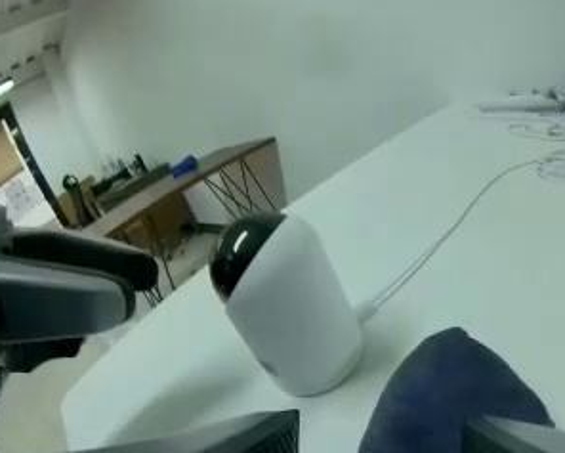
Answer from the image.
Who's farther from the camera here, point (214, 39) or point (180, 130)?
Point (180, 130).

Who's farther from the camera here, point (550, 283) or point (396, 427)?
Point (550, 283).

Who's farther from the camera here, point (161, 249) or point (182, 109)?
Point (161, 249).

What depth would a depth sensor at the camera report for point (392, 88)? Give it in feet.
3.2 feet.

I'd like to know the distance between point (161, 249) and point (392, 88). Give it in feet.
7.7 feet.

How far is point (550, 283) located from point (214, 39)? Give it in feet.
5.7 feet.

